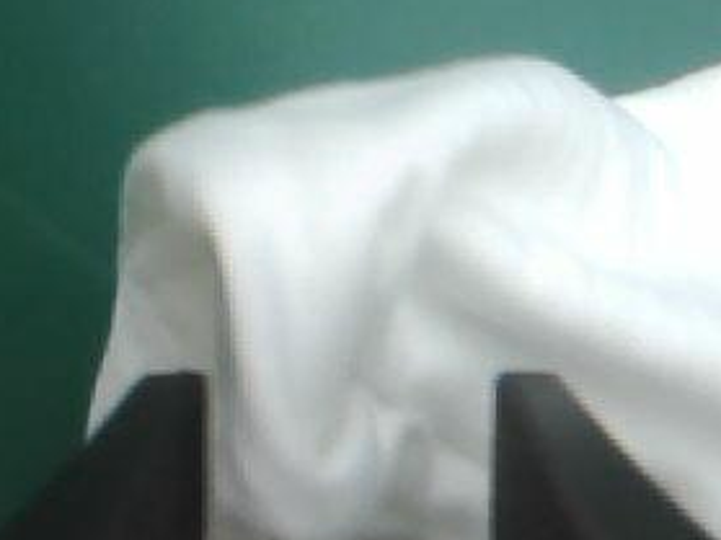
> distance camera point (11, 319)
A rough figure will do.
About 19 cm
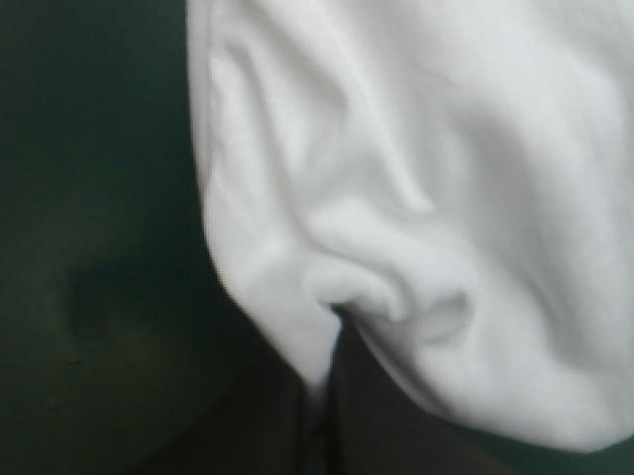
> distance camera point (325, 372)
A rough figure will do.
About 10 cm
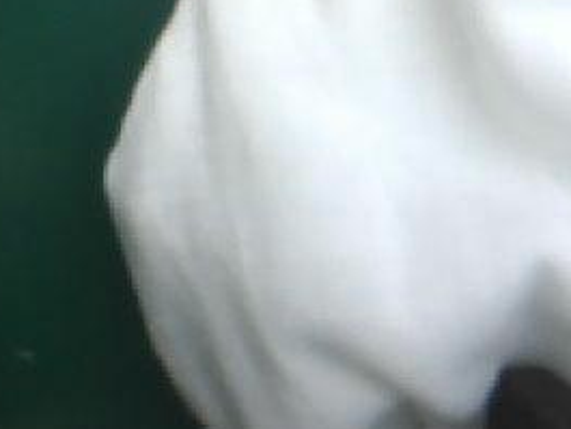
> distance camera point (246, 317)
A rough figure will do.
About 12 cm
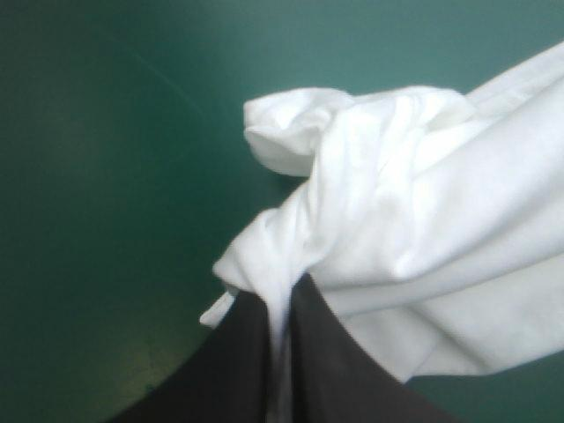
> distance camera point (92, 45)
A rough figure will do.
About 23 cm
